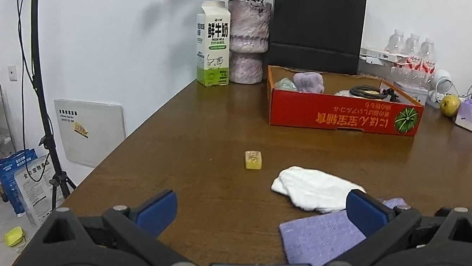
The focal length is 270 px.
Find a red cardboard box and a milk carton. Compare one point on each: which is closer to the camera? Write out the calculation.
Red cardboard box: at (341, 117), depth: about 49.3 cm
Milk carton: at (212, 44), depth: about 67.4 cm
Compare the depths: 49.3 < 67.4
Answer: red cardboard box
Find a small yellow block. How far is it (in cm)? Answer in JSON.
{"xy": [253, 160], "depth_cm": 36.1}
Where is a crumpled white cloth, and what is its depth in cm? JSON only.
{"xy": [313, 189], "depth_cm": 31.0}
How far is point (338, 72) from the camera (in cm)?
72.0
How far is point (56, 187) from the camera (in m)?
0.67
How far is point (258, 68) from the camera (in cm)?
75.5
